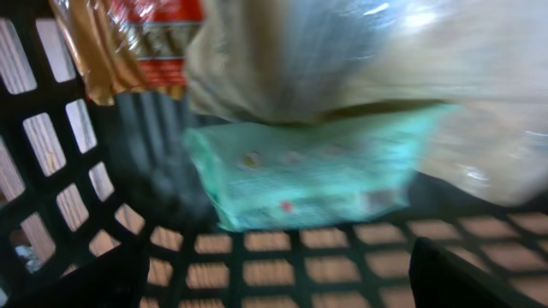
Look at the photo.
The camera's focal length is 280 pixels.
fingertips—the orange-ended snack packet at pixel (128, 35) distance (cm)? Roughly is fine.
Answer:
Around 12 cm to the orange-ended snack packet at pixel (128, 35).
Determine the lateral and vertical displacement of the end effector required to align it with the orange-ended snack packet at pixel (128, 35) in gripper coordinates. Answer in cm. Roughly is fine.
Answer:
To line the gripper up with the orange-ended snack packet at pixel (128, 35) in its own frame, it should move 7 cm to the left and 7 cm up.
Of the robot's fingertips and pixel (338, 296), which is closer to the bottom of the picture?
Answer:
Pixel (338, 296) is closer to the bottom edge than the robot's fingertips.
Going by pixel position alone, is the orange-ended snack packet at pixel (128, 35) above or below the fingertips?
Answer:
In the image, the orange-ended snack packet at pixel (128, 35) is above the fingertips.
